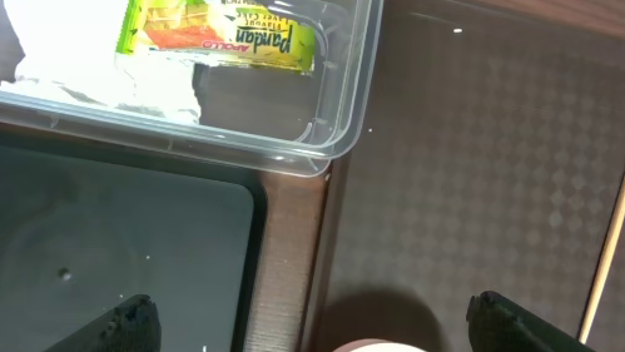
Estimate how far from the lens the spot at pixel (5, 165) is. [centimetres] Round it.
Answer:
29 cm.
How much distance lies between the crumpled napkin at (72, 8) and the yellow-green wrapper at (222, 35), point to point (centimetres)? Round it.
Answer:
10 cm.
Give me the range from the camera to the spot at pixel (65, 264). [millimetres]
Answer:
290 mm.
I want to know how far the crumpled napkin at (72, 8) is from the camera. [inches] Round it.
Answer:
11 in.
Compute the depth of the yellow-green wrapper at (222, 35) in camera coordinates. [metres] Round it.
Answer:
0.30 m.
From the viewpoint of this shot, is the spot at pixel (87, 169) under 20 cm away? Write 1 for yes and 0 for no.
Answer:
0
